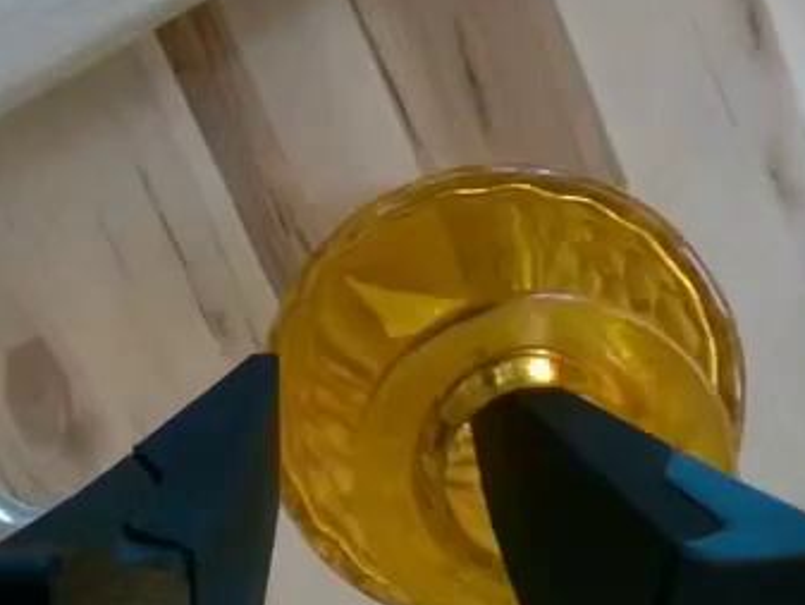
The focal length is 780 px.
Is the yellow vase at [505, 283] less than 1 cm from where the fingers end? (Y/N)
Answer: N.
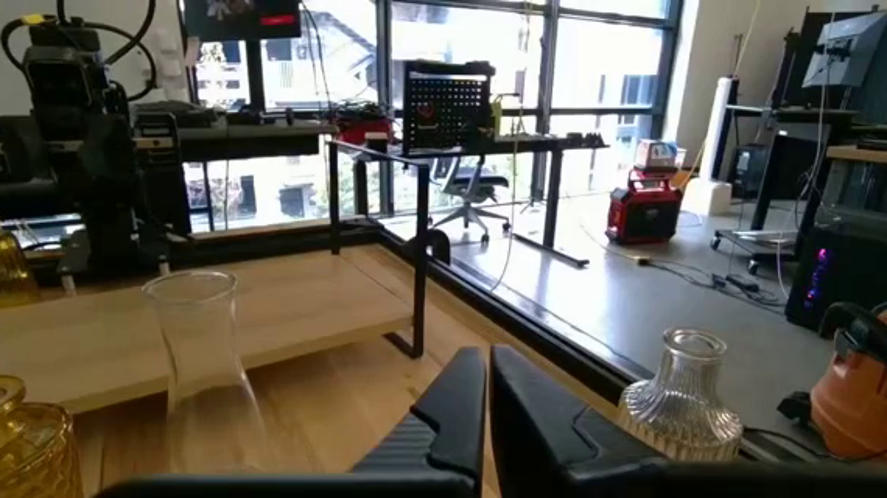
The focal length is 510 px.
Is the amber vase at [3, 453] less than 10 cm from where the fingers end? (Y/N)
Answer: N.
